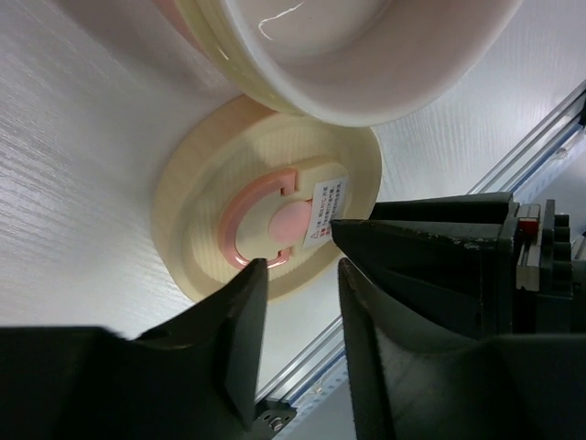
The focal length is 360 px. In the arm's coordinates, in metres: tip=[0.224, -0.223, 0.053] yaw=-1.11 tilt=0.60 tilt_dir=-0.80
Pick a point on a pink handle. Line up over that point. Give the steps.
Pink handle: at (277, 181)
Going straight down, the gripper lands at: (269, 231)
Offset right in the image: about 0.006 m
Offset up in the image: about 0.026 m
Image right, in the arm's axes = (cos(yaw), sin(yaw)) = (cos(-1.11), sin(-1.11)) = (0.445, -0.896)
Image up, in the arm's axes = (-sin(yaw), cos(yaw)) = (0.896, 0.445)
Move = offset right * image right + offset up * image up = 0.006 * (0.445, -0.896) + 0.026 * (0.896, 0.445) = (0.026, 0.006) m
New position = tip + move = (0.224, -0.223) + (0.026, 0.006) = (0.250, -0.217) m
Distance to move = sqrt(0.026^2 + 0.006^2) = 0.027 m
Lined up already (within 0.02 m)? 0.027 >= 0.02, so no
